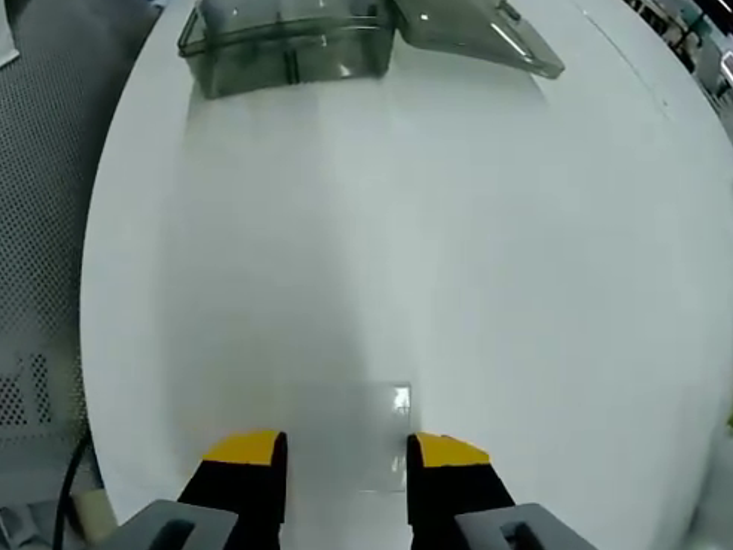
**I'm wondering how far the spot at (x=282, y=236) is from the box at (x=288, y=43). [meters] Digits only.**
0.101

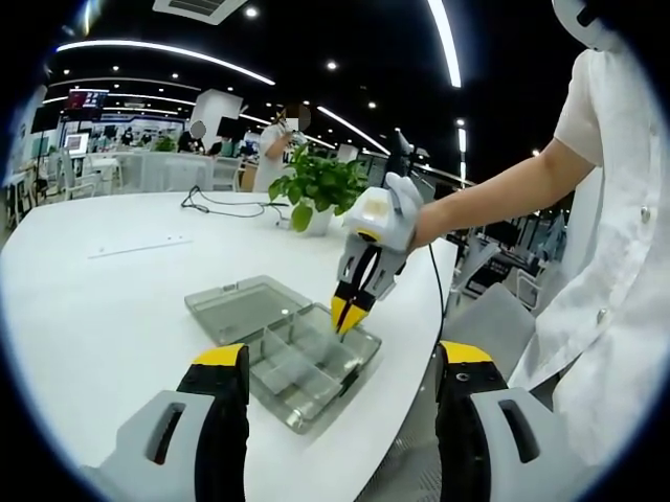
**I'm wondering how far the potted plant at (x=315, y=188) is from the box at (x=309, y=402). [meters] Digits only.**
0.609

